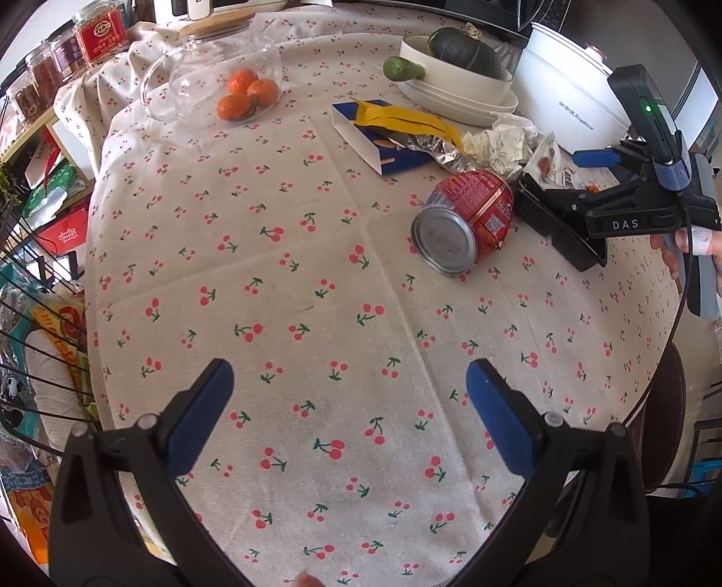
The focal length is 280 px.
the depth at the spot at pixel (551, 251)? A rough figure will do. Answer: 21 cm.
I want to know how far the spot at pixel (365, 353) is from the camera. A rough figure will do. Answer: 17 cm.
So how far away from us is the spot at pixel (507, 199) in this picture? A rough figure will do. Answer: 18 cm.
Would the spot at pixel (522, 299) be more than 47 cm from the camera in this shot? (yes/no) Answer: No.
